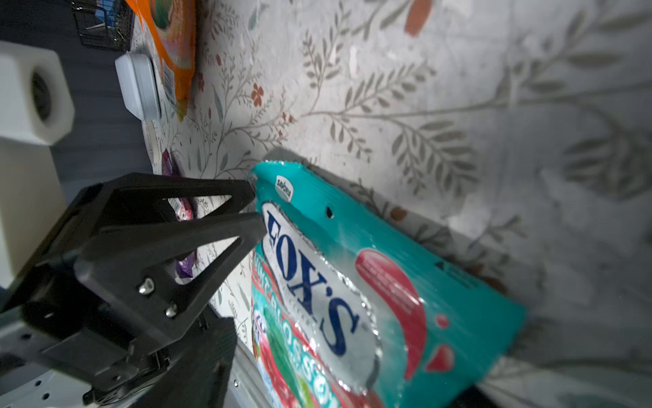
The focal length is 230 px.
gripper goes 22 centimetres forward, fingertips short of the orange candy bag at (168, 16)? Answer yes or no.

No

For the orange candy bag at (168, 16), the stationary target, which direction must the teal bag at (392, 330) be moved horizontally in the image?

Left

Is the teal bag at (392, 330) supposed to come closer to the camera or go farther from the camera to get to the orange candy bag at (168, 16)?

Farther

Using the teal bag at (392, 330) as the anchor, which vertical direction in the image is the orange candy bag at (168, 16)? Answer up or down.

Up

